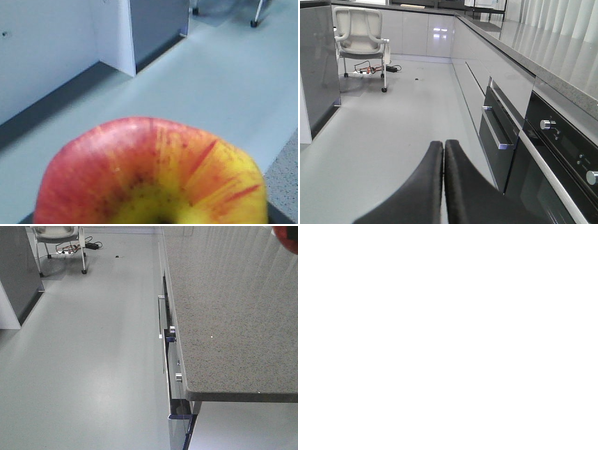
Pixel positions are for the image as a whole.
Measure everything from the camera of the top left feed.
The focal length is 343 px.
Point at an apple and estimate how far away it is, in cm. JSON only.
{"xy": [147, 223], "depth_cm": 7.4}
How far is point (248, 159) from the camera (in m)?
0.10
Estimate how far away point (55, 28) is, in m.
1.96
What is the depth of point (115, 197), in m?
0.08
